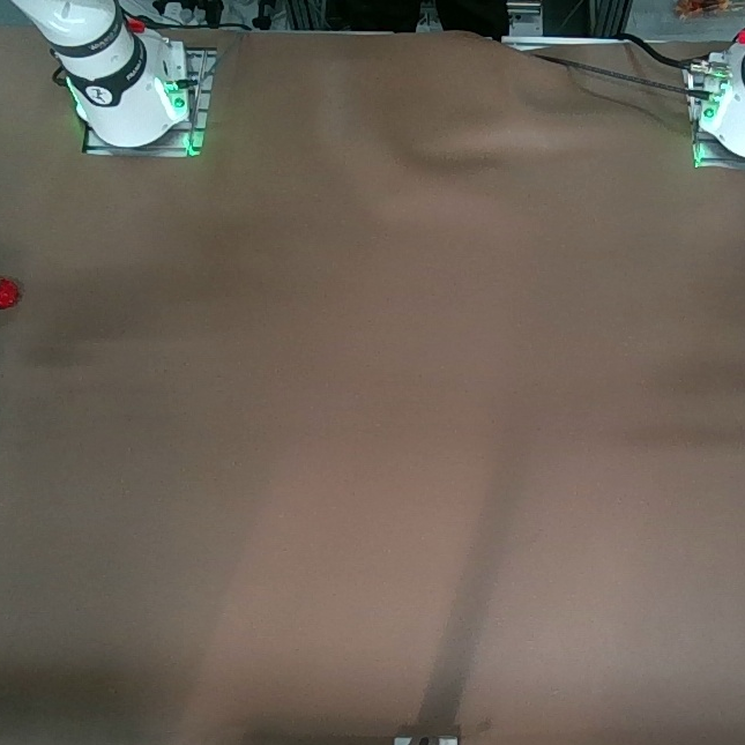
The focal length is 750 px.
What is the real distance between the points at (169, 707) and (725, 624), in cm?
74.2
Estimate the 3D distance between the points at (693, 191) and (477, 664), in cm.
81.6
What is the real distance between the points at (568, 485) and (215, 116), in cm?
85.2
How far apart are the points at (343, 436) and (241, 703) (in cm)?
38.3
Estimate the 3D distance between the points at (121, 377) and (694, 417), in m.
0.853
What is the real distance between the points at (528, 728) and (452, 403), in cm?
45.5
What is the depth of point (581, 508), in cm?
106.3
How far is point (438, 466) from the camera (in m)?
1.081
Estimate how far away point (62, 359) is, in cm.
113.4
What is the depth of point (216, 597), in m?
1.021
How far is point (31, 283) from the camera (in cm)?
118.1
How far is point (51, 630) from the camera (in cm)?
100.9
